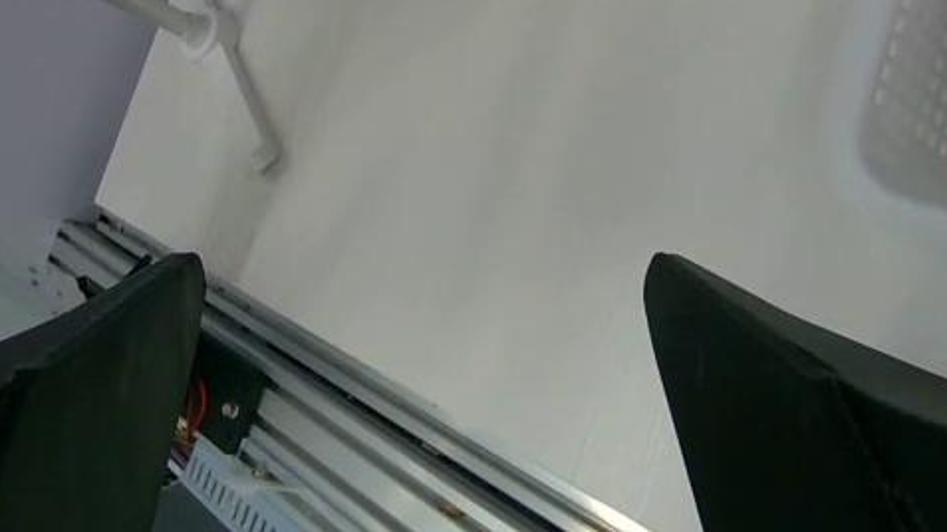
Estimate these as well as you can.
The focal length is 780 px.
### Camera-to-white basket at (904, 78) range, in mm?
317

### is the white basket more right than the gripper fingers
yes

